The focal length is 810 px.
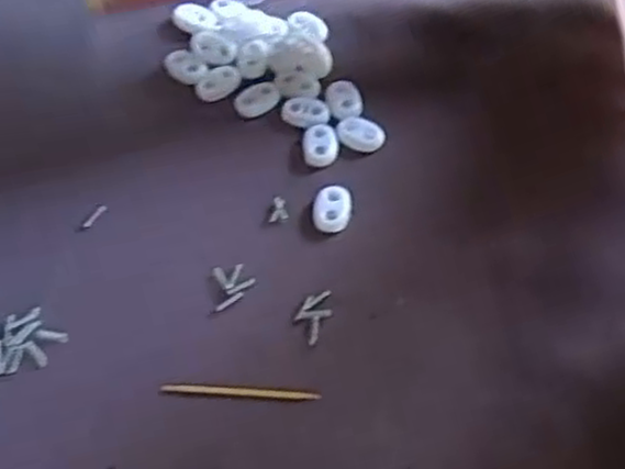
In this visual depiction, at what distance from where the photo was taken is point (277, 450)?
1.008 ft

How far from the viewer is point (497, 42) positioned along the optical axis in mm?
421

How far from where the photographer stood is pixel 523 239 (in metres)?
0.353

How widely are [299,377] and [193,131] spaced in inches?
5.46

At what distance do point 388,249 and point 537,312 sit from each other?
2.75 inches

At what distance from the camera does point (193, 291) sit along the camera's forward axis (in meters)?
0.349

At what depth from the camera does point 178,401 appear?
0.324 metres

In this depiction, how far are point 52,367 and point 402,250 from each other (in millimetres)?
149

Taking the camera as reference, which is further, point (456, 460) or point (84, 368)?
point (84, 368)

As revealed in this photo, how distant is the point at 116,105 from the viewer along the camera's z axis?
0.407 metres

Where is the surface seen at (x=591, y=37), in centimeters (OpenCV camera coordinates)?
(14.5, -10.3, 41.0)

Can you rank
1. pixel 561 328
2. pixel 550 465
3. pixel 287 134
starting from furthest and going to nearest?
pixel 287 134
pixel 561 328
pixel 550 465

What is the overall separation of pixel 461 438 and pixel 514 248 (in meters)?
0.090

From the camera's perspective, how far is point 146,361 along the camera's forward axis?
33.4cm

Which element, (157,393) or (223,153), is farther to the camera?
(223,153)

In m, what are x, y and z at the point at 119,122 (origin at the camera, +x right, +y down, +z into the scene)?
(-0.091, -0.053, 0.403)

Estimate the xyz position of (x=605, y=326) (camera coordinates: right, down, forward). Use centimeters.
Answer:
(12.1, 3.8, 32.3)

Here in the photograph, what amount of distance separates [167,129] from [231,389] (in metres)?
0.140

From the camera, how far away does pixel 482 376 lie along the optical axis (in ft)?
1.041

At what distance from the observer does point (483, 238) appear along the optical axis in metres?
0.355

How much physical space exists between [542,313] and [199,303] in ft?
0.468

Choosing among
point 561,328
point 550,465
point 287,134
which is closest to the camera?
point 550,465
